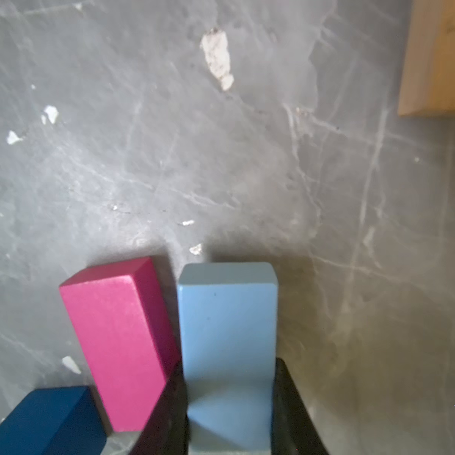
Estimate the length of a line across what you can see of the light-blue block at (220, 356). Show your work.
True size ≈ 2.9 cm
Edge pixels: (182, 356), (275, 356)
Size in pixels = 275 - 182 = 93 px
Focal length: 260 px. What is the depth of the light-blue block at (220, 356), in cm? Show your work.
Distance from the camera = focal length * true size / size in pixels = 260 * 2.9 / 93 = 8.1 cm
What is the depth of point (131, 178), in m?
0.091
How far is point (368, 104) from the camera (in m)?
0.078
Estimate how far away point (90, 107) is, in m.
0.086
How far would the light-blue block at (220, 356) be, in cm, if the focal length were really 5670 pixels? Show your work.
Distance from the camera = focal length * true size / size in pixels = 5670 * 2.9 / 93 = 176.8 cm
